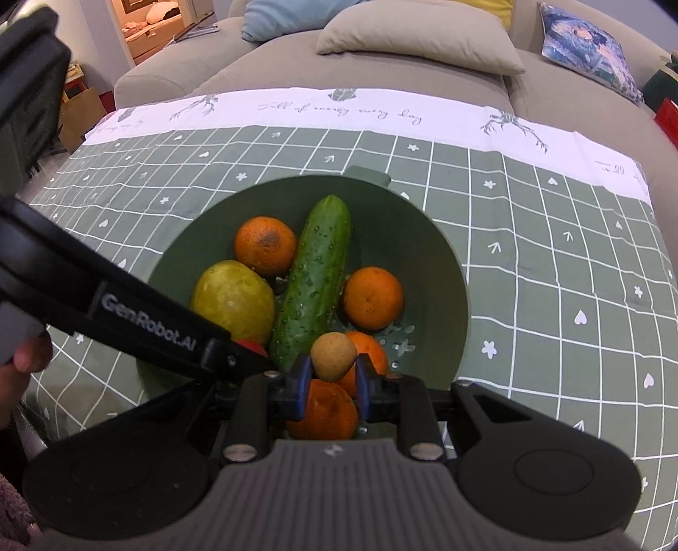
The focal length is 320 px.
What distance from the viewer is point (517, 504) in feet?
0.125

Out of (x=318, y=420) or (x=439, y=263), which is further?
(x=439, y=263)

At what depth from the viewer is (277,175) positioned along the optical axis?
35.1 cm

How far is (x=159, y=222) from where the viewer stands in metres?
0.331

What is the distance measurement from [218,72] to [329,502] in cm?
90.8

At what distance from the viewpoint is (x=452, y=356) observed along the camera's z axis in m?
0.151

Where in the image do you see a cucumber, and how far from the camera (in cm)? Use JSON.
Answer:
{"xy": [316, 279], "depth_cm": 20.5}

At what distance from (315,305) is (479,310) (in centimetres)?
13.2

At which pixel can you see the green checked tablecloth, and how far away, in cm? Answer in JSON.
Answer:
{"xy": [550, 254], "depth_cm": 25.8}

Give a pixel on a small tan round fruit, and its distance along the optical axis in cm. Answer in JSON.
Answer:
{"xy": [332, 355], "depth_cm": 13.9}

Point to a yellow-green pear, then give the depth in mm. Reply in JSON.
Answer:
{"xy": [233, 301], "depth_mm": 190}

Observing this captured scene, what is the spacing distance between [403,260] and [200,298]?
0.138 metres

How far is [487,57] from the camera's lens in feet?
1.465

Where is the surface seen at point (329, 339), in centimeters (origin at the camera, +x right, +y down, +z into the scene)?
(-0.3, 2.4, 14.4)

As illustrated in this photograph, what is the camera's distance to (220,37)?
723 millimetres

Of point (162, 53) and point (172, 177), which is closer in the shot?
point (172, 177)

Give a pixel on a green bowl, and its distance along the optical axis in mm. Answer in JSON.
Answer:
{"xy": [424, 237], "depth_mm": 194}

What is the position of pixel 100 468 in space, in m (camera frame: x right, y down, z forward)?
(-0.047, 0.036, 0.042)

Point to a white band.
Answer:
(339, 110)

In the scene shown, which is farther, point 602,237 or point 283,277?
point 602,237

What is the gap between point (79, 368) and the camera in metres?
0.237

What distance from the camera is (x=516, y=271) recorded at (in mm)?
251

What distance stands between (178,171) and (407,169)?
306 millimetres
